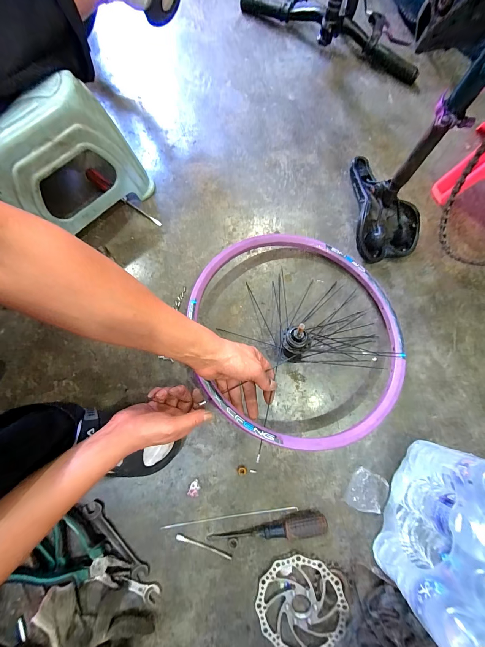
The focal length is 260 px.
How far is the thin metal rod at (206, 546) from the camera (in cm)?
47.3
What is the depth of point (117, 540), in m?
0.46
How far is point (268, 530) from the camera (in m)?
0.46
